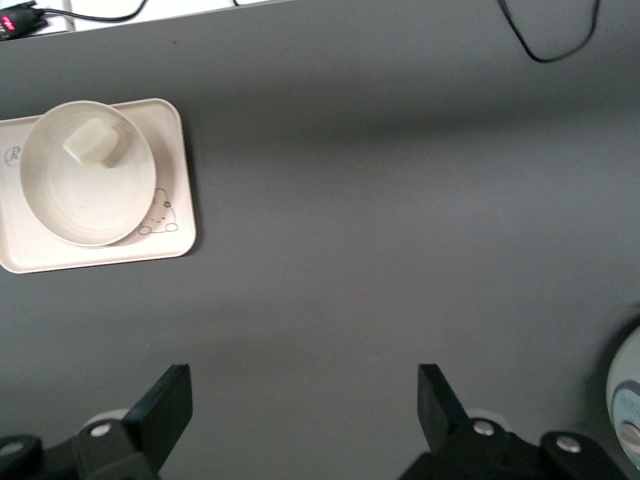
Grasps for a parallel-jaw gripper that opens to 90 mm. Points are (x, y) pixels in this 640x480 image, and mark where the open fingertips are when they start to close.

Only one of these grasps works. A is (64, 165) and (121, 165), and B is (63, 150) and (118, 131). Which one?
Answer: B

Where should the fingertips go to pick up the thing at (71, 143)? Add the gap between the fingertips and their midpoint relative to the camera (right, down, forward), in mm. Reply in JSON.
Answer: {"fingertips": [[66, 134], [119, 152]], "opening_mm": 81, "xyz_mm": [-321, -137, 534]}

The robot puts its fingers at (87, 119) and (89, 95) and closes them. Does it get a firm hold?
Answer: Yes

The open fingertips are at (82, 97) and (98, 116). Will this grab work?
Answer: No

